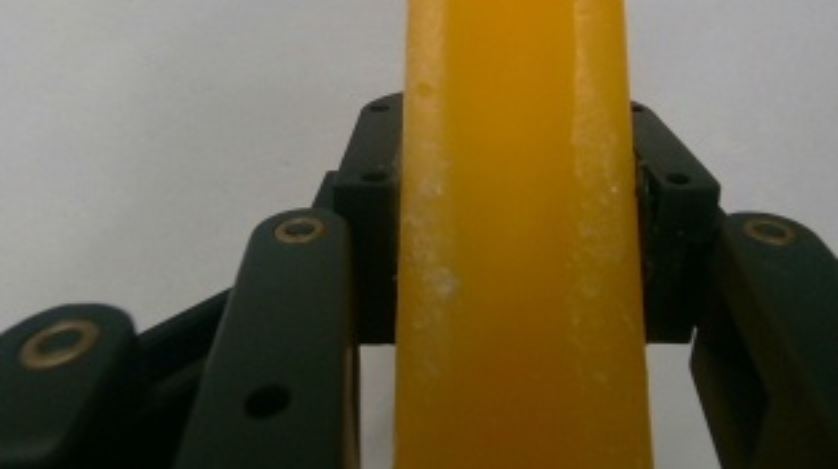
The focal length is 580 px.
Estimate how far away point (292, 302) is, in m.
0.064
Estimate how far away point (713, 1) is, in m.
0.198
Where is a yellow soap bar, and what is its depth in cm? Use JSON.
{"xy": [521, 334], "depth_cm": 7.4}
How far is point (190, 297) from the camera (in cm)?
16.5
